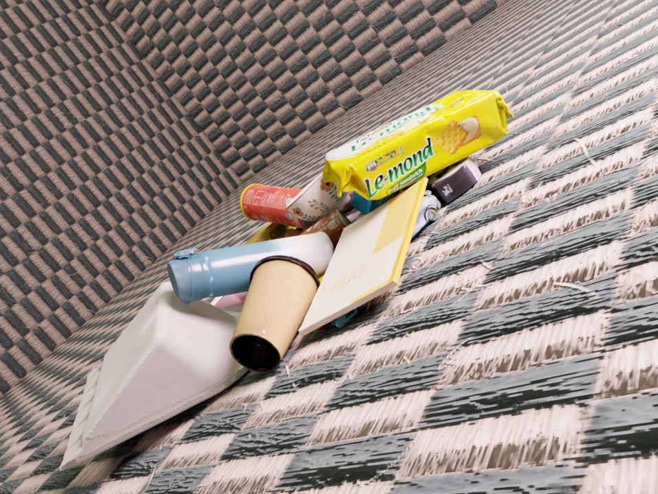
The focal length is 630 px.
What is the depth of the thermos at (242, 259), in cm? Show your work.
Edge pixels: (170, 281), (333, 247)
Physical size across the view ≈ 22.2 cm
Size in pixels = sqrt((333 - 170)^2 + (281 - 247)^2) = 167 px
Depth = focal length * physical size / size in pixels = 630 * 22.2 / 167 = 83.7 cm
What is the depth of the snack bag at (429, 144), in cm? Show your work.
Edge pixels: (323, 181), (501, 95)
Physical size across the view ≈ 26.3 cm
Size in pixels = sqrt((501 - 323)^2 + (181 - 95)^2) = 198 px
Depth = focal length * physical size / size in pixels = 630 * 26.3 / 198 = 83.7 cm
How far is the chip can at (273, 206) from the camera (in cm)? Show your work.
Edge pixels: (240, 207), (316, 220)
Physical size across the view ≈ 14.0 cm
Size in pixels = sqrt((316 - 240)^2 + (220 - 207)^2) = 77 px
Depth = focal length * physical size / size in pixels = 630 * 14.0 / 77 = 114.5 cm
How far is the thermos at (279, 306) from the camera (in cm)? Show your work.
Edge pixels: (293, 258), (249, 369)
Physical size across the view ≈ 14.4 cm
Size in pixels = sqrt((293 - 249)^2 + (369 - 258)^2) = 119 px
Depth = focal length * physical size / size in pixels = 630 * 14.4 / 119 = 76.2 cm
